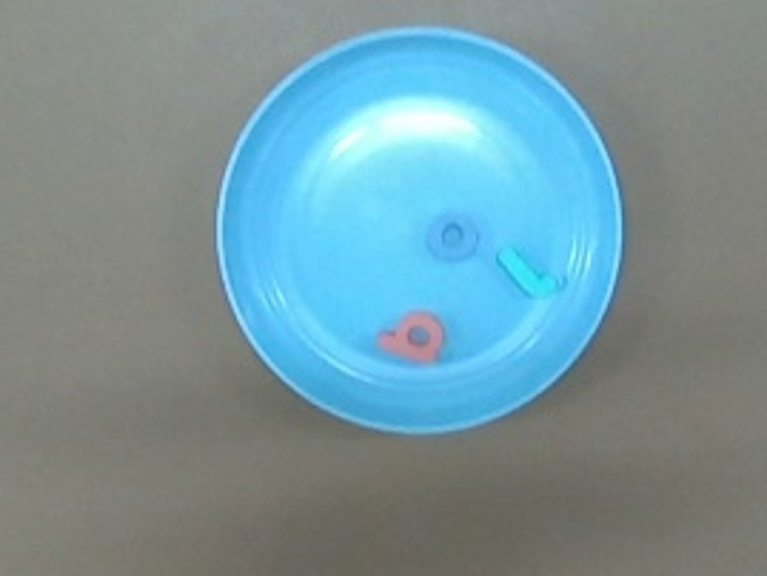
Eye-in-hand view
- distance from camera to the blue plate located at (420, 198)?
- Somewhere near 552 mm.
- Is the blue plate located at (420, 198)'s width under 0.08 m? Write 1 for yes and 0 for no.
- 0
